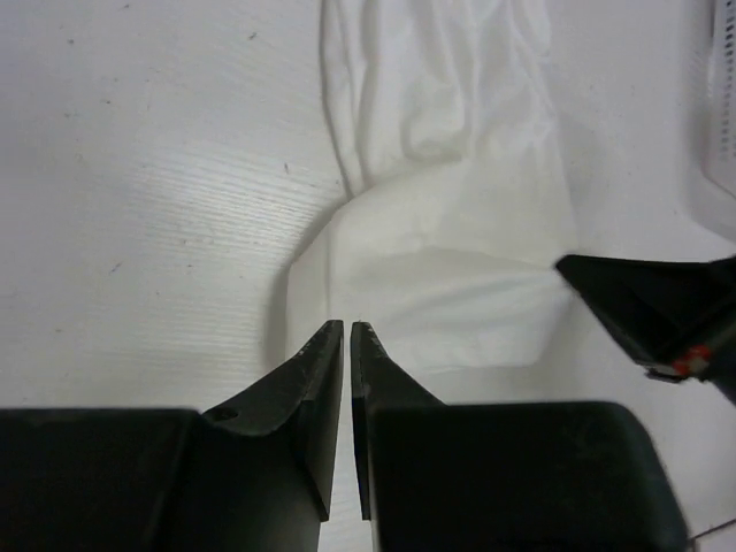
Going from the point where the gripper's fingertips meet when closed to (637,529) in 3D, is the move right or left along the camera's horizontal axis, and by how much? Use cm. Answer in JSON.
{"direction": "right", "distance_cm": 2.3}

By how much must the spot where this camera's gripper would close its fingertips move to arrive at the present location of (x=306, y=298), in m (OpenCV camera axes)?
(-0.021, -0.009, 0.072)

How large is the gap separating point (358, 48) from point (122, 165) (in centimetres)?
14.4

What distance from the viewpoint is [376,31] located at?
0.26 metres

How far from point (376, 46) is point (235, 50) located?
0.284ft

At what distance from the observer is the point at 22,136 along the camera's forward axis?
0.545 ft

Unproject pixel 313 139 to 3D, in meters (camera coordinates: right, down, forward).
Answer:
(-0.024, -0.075, 0.234)

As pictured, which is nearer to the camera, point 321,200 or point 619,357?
point 321,200

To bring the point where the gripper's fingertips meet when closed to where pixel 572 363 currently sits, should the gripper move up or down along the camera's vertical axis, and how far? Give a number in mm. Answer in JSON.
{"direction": "down", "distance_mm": 51}

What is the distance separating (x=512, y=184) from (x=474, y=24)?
0.358ft

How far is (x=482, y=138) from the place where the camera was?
29.6 cm

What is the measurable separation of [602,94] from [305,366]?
0.42 meters

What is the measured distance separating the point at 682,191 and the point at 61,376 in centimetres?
58.9

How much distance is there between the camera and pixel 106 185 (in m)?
0.18

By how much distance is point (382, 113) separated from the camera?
0.25 m

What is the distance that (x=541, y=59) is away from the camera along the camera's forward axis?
34.5 cm

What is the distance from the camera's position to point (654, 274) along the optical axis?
0.27 meters

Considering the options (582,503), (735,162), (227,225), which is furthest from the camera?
(735,162)

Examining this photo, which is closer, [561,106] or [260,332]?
[260,332]

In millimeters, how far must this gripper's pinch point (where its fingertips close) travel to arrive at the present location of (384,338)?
98

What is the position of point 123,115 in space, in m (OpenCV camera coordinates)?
(-0.098, -0.069, 0.185)

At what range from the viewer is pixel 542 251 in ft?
1.09

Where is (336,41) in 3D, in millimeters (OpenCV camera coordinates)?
(-13, -131, 243)

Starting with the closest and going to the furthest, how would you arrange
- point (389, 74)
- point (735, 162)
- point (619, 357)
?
1. point (389, 74)
2. point (619, 357)
3. point (735, 162)

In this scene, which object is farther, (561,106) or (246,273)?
(561,106)

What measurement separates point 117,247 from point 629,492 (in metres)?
0.20

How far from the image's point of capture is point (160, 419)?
1.38 inches
